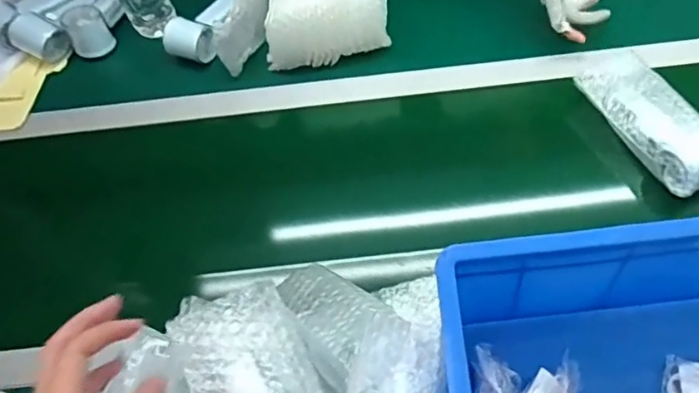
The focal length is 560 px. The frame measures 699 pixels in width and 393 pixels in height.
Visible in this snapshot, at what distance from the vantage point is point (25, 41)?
0.889 m

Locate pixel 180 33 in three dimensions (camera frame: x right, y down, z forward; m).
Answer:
(-0.232, -0.230, 0.825)

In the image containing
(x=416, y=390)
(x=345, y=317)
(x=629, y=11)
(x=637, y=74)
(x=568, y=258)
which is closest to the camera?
(x=416, y=390)

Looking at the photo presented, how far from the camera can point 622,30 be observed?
33.49 inches

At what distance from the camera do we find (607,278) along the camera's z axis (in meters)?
0.495

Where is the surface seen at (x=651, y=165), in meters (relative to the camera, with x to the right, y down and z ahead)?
(0.355, -0.036, 0.620)

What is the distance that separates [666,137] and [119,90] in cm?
77.9

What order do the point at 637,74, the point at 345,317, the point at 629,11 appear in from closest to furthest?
the point at 345,317
the point at 637,74
the point at 629,11

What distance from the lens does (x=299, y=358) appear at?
1.388 ft

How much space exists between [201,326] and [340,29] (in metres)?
0.467

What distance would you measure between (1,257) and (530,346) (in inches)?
38.97

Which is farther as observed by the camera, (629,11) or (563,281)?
(629,11)

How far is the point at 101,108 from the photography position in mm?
880

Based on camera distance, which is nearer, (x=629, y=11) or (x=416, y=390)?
(x=416, y=390)

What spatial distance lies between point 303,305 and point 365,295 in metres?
0.061

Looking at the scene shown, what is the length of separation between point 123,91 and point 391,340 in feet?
2.232

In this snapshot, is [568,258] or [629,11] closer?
[568,258]

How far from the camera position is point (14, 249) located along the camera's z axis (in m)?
1.131

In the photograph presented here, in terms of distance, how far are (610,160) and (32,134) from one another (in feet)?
2.665

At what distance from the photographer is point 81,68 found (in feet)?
2.985

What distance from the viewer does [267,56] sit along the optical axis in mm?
834

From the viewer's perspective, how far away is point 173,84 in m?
0.904

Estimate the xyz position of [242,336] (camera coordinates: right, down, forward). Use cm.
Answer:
(-7.5, 10.2, 42.2)
